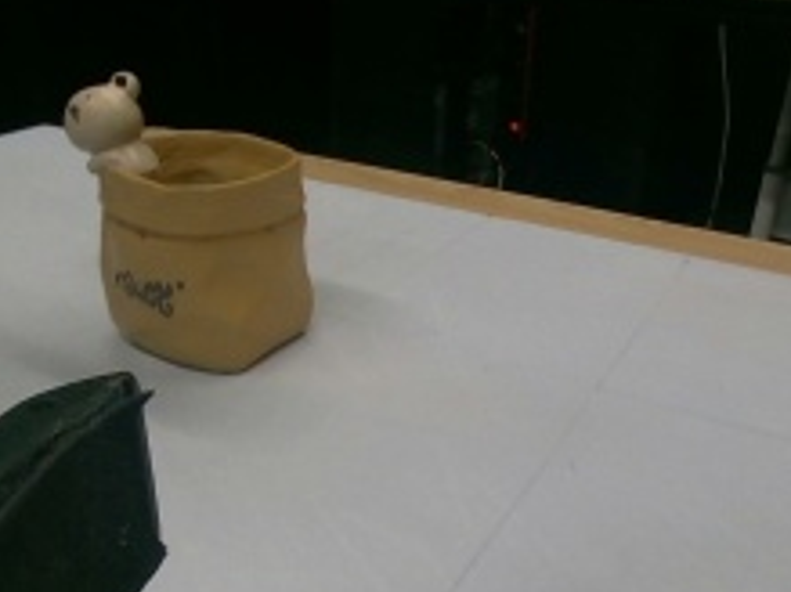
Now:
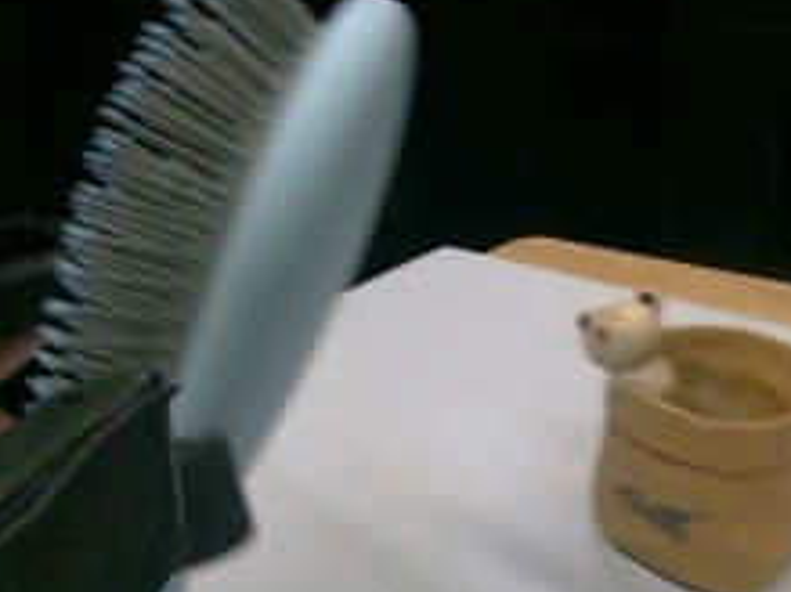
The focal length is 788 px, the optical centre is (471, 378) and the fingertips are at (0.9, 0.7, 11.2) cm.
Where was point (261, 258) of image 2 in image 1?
out of view
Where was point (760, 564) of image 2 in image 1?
[239, 332]
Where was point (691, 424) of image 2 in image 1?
[154, 190]
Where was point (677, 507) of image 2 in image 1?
[160, 281]
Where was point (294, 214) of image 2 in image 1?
out of view
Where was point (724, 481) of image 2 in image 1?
[190, 247]
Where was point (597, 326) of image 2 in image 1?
[71, 105]
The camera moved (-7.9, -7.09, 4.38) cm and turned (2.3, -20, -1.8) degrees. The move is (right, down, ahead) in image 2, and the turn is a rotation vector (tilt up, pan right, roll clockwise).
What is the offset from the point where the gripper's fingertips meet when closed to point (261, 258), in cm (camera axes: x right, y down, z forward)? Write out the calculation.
Same point in image 1: out of view, so can't triangulate
Depth by eye ≈ 12.2 cm
Right of the camera = (x - centre x) × depth / focal length = (261 - 471) × 12.2 / 788 = -3.3 cm
Down from the camera = (y - centre y) × depth / focal length = (258 - 378) × 12.2 / 788 = -1.9 cm
Offset = (right, down, depth) - fingertips = (-3.3, -1.9, 12.2) - (0.9, 0.7, 11.2) = (-4.2, -2.6, 1.0) cm
Between the fingers? no
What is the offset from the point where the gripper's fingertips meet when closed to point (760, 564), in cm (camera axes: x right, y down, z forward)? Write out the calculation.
Same point in image 1: (239, 332)
Lens distortion: small
With the camera's turn undone = (239, 332) rotated by (-2.3, 20, 1.8) degrees = (522, 362)
Parallax in x = 522 - 760 = -238 px
Pixels from centre = 522 - 471 = 51 px
Depth = (focal length × move right - pixels from centre × move ahead) / parallax = (788 × (-7.9) - 51 × 4.38) / (-238) = (-6225.2 - 223.38) / (-238) = -6448.58 / (-238) = 27.1 cm
Right of the camera = (x - centre x) × depth / focal length = (760 - 471) × 27.1 / 788 = 9.9 cm
Down from the camera = (y - centre y) × depth / focal length = (564 - 378) × 27.1 / 788 = 6.4 cm
Offset = (right, down, depth) - fingertips = (9.9, 6.4, 27.1) - (0.9, 0.7, 11.2) = (9.0, 5.7, 15.9) cm
Between the fingers? no
